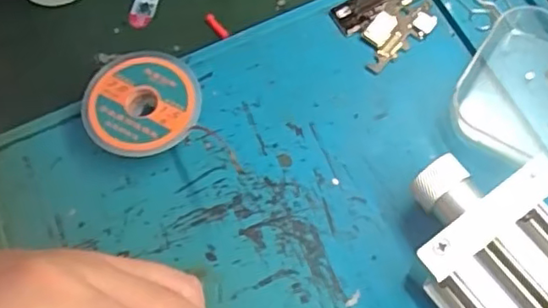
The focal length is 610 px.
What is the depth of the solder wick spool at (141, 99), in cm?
24.4
